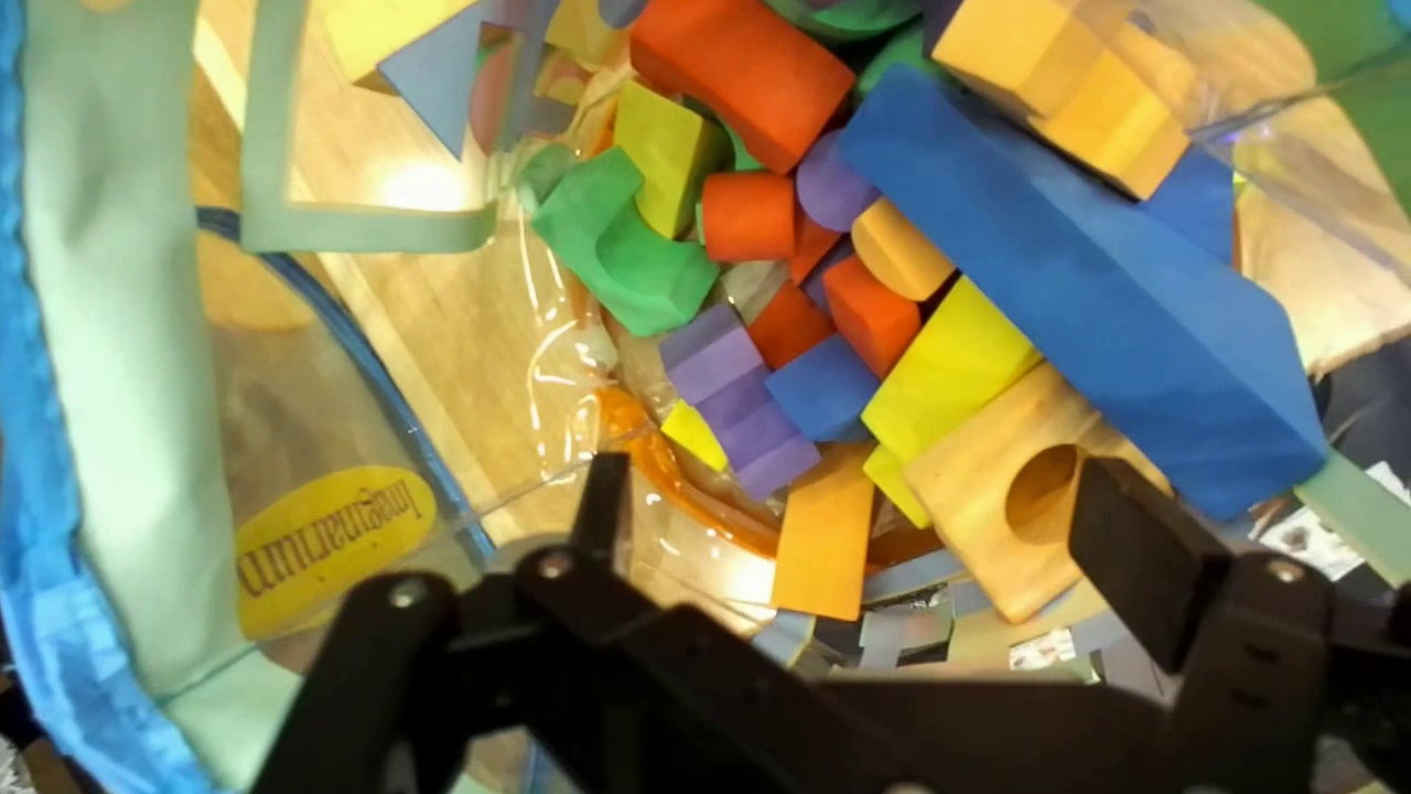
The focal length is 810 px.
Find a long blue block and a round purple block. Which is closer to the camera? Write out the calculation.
Long blue block: pixel (1092, 288), depth ≈ 23.4 cm
Round purple block: pixel (835, 182), depth ≈ 29.2 cm
Comparison: 23.4 < 29.2
Closer: long blue block
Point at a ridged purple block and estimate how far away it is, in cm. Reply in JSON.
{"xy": [742, 403], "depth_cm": 34.8}
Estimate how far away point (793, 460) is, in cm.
35.1
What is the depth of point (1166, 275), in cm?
23.5
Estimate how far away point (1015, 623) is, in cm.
29.4
